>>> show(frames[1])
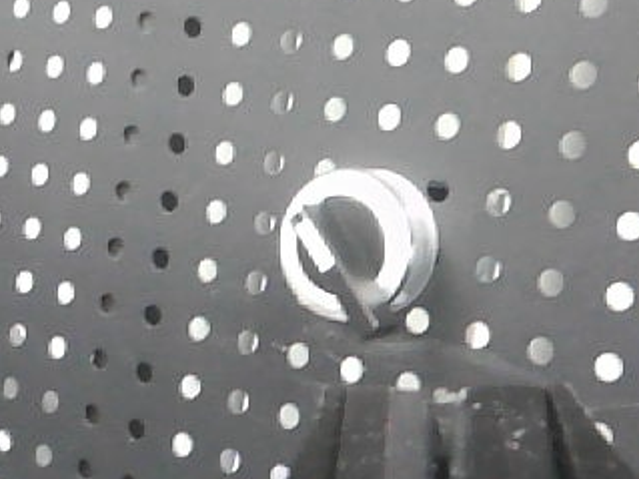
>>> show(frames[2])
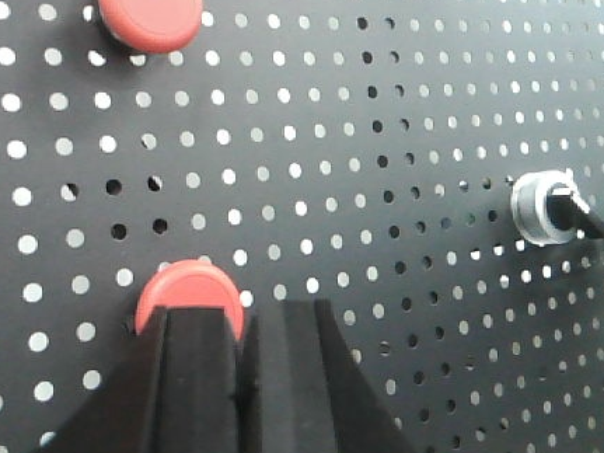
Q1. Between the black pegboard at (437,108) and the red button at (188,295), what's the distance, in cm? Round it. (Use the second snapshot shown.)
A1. 16

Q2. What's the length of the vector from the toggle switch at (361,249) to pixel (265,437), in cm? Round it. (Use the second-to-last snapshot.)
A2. 7

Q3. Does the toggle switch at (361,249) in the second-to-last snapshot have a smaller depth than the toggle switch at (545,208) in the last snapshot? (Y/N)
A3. Y

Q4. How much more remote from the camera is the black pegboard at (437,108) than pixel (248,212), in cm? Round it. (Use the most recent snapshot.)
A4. 6

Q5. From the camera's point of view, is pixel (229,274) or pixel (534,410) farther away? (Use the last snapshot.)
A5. pixel (534,410)

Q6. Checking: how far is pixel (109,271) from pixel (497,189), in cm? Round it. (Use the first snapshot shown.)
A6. 12

